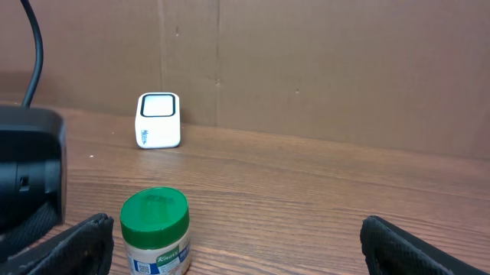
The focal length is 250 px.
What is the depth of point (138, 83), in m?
0.656
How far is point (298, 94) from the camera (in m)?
0.589
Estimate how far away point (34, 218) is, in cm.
13.2
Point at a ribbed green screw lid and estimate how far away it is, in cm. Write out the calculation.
Location: (155, 209)
Edges: (121, 221), (188, 215)
Apparent size = sqrt((188 - 121)^2 + (221 - 215)^2) = 67 px
Real size ≈ 6.1 cm
Distance = focal length * real size / apparent size = 250 * 6.1 / 67 = 22.8 cm
